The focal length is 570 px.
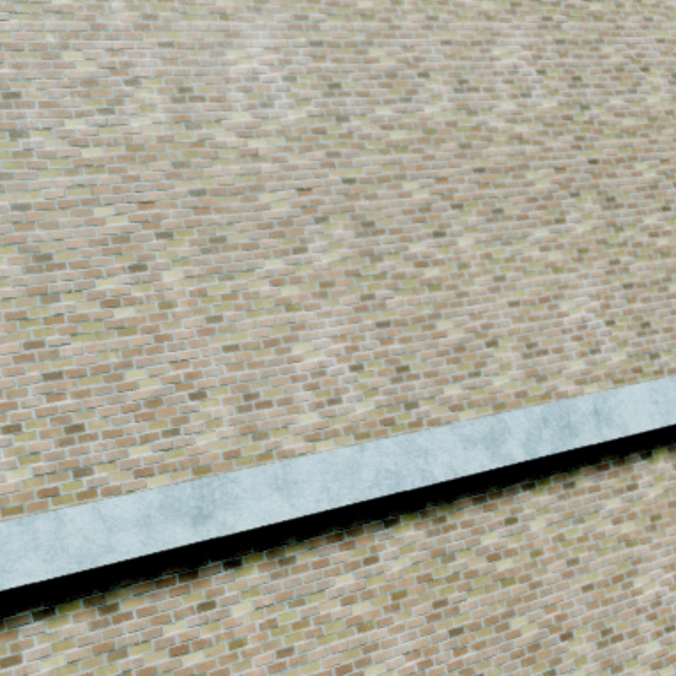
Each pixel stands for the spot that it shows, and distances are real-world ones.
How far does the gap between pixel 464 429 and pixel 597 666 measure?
209cm

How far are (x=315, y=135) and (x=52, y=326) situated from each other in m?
2.41

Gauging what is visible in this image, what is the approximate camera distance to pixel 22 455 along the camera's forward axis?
11.3 feet

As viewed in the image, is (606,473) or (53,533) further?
(606,473)

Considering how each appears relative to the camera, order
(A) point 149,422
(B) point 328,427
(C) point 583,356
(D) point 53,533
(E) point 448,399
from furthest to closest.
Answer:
1. (C) point 583,356
2. (E) point 448,399
3. (B) point 328,427
4. (A) point 149,422
5. (D) point 53,533

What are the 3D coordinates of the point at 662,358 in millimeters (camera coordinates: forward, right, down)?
(4943, 2804, 206)

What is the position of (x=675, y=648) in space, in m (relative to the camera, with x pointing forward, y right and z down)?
(4.22, 2.69, 2.48)

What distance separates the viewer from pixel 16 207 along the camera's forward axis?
387 centimetres

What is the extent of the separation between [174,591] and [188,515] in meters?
0.50

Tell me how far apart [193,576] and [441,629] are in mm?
1789

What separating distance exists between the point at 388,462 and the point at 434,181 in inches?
91.8

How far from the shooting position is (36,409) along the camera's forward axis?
3.54m

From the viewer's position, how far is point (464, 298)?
4586 mm

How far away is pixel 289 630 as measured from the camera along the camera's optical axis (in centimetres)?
353

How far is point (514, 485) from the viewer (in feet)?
13.9

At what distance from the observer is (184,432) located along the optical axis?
3730 millimetres

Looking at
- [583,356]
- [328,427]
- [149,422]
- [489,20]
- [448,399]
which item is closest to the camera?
[149,422]

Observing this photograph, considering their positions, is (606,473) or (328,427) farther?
(606,473)

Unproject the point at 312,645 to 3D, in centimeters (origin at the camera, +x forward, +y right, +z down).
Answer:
(354, -17, 207)

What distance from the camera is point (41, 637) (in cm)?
316

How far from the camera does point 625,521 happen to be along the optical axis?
441 centimetres

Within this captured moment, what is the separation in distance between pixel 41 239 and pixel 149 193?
0.78 meters

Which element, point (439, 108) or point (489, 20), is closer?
point (439, 108)
